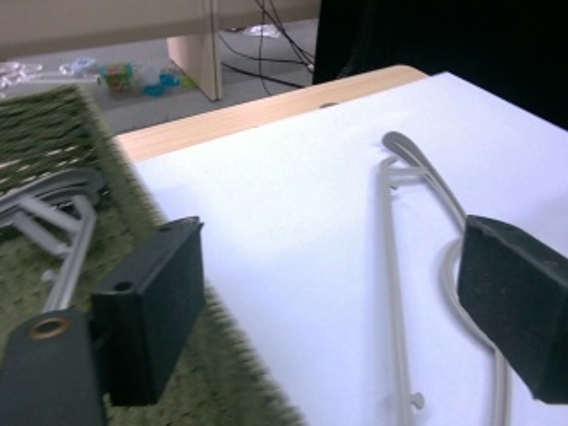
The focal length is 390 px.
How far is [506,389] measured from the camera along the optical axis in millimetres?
268

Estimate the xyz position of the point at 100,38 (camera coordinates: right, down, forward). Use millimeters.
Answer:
(-675, -645, 1445)

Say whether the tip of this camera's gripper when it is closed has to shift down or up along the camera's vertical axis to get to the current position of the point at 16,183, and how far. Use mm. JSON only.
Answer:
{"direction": "up", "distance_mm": 31}

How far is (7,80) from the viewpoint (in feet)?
5.926

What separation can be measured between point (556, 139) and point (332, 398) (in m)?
0.494

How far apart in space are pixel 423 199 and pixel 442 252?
0.256 feet

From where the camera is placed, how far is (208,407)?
0.840 feet

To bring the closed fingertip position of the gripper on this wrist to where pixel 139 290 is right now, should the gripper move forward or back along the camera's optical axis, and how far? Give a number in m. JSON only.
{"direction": "back", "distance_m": 0.045}

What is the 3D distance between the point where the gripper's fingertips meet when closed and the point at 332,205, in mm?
299

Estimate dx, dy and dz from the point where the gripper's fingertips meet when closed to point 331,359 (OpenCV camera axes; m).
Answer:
(0.020, 0.101, 0.170)

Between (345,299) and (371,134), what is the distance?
27.2 centimetres

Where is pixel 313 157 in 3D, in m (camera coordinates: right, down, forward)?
(0.036, -0.068, 0.471)

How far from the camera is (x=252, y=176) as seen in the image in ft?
1.443

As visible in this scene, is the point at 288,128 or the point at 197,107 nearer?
the point at 288,128

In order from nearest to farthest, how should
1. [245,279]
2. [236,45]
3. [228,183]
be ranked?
[245,279] → [228,183] → [236,45]

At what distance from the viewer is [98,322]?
0.224 ft

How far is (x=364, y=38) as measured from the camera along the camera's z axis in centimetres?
131.6

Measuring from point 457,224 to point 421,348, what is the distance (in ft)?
0.512

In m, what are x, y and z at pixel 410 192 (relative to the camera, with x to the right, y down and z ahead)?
(0.143, -0.023, 0.428)

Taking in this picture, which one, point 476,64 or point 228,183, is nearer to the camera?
point 228,183

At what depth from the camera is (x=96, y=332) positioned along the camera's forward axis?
69 millimetres

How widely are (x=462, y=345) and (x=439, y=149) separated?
0.920ft

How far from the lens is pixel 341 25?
4.568 ft

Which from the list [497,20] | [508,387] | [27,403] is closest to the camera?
[27,403]

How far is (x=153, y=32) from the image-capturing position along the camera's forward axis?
1.535m

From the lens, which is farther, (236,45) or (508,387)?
(236,45)

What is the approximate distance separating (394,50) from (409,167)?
1036 mm
